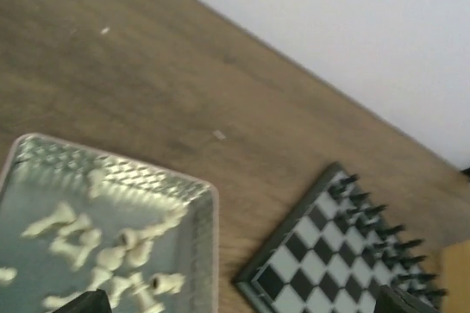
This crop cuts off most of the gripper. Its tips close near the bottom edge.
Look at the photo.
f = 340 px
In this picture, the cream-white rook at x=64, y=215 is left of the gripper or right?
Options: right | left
left
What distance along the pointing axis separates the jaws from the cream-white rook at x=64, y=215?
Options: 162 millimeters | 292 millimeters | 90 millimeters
162 millimeters
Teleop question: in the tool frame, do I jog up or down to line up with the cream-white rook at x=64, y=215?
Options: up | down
down
